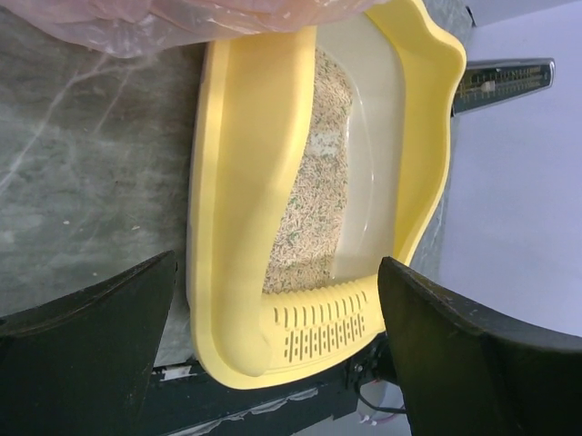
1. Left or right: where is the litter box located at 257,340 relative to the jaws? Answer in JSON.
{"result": "left"}
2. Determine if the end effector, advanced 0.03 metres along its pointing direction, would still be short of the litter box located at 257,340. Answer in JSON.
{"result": false}
